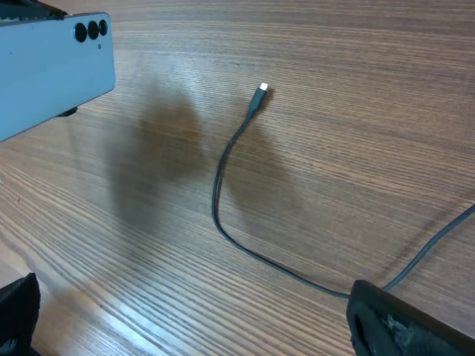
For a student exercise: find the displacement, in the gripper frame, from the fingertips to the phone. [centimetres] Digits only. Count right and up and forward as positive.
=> -11.4, 4.9, 16.4
